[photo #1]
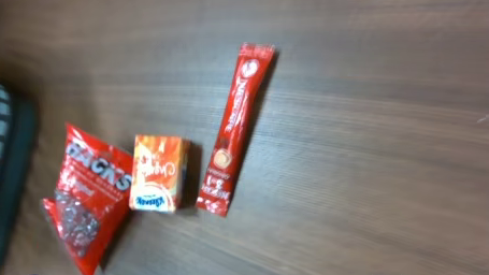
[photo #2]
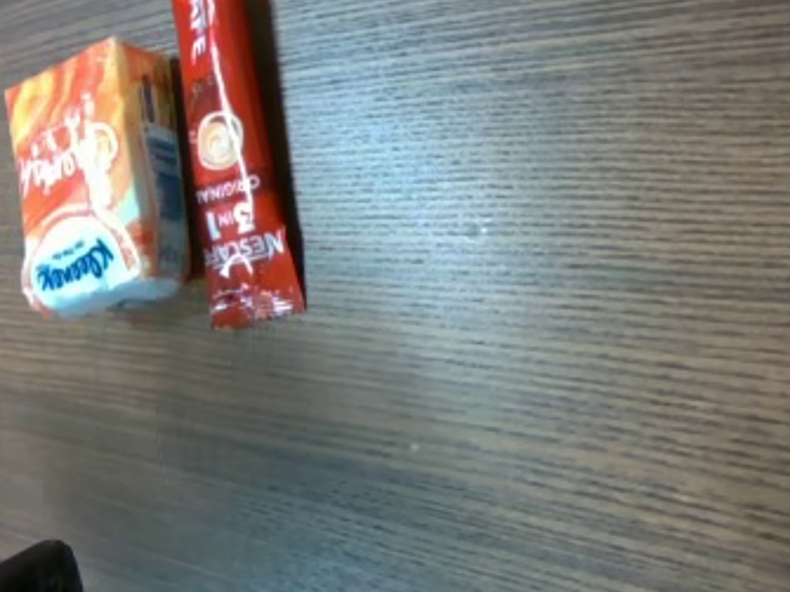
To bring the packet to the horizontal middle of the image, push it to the right.
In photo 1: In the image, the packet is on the left.
